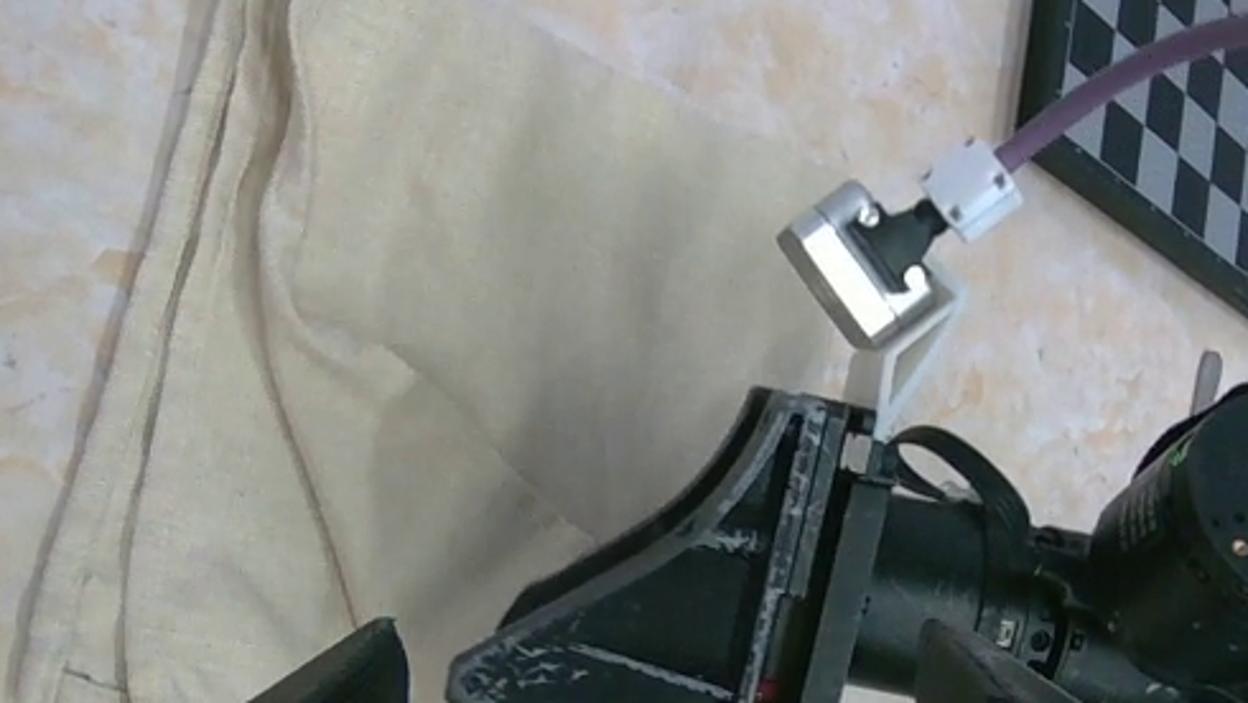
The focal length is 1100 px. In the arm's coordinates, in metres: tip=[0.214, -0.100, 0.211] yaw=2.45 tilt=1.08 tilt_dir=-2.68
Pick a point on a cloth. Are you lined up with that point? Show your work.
Cloth: at (467, 304)
Going straight down, the gripper lands at: (229, 609)
Offset right in the picture: about 0.070 m
Offset up in the picture: about 0.097 m
Picture right, in the arm's axes = (cos(yaw), sin(yaw)) = (cos(2.45), sin(2.45)) = (-0.770, 0.638)
Picture up, in the arm's axes = (-sin(yaw), cos(yaw)) = (-0.638, -0.770)
Move = offset right * picture right + offset up * picture up = 0.070 * (-0.770, 0.638) + 0.097 * (-0.638, -0.770) = (-0.116, -0.030) m
Target = tip + move = (0.214, -0.100) + (-0.116, -0.030) = (0.098, -0.130) m
Length of the move = sqrt((-0.116)^2 + (-0.030)^2) = 0.120 m
Lined up (within 0.02 m)? 0.120 >= 0.02, so no
